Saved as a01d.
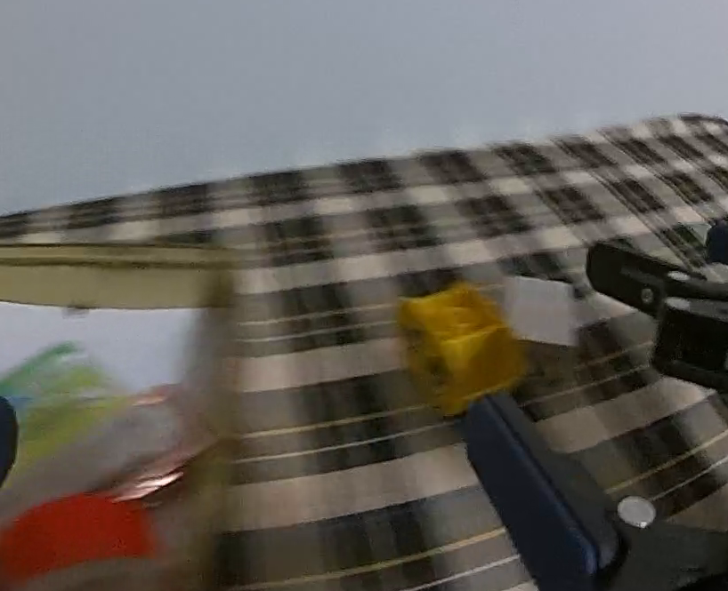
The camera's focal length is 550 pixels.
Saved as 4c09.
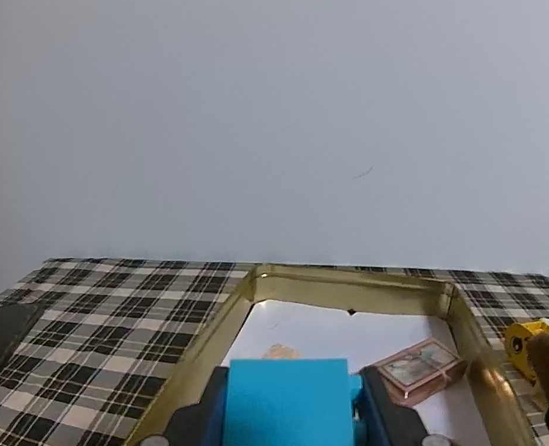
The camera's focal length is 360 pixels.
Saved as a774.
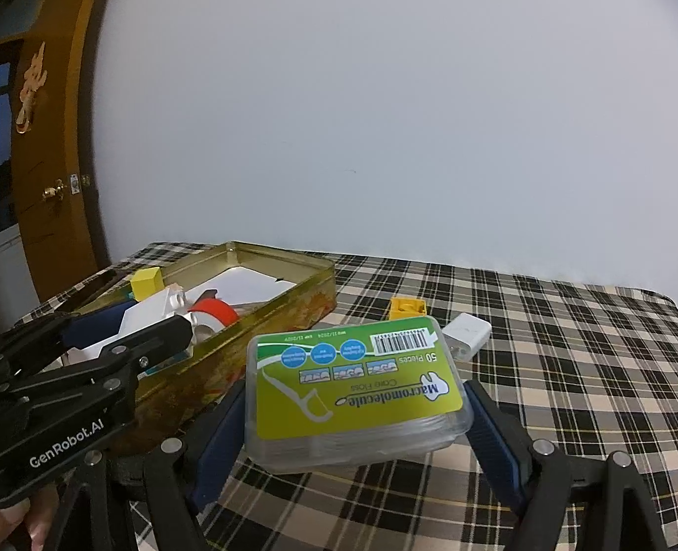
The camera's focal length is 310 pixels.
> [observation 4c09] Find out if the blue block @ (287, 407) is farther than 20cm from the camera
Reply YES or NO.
NO
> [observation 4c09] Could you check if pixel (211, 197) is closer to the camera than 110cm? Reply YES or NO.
YES
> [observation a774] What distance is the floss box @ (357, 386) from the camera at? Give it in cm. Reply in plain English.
9.1cm.
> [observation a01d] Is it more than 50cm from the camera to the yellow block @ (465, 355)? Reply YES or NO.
NO
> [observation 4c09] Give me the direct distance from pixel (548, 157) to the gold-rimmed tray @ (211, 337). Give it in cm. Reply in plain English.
It's about 52.6cm.
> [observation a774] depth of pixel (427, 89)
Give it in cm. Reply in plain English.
Depth: 35.9cm.
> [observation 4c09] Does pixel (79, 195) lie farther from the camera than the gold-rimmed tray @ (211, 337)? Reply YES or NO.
YES
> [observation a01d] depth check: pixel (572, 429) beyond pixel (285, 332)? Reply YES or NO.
NO
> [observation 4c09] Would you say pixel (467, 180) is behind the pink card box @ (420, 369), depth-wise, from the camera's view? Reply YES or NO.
YES
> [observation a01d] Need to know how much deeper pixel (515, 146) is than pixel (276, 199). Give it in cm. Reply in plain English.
8.5cm behind.
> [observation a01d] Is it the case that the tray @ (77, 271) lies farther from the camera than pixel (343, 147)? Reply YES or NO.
NO
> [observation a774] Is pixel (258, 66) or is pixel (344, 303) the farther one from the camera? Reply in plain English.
That would be pixel (258, 66).
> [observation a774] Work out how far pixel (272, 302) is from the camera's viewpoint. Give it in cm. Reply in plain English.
I'd say 22.9cm.
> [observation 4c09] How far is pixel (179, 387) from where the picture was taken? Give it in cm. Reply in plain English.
Pixel (179, 387) sits about 18.7cm away.
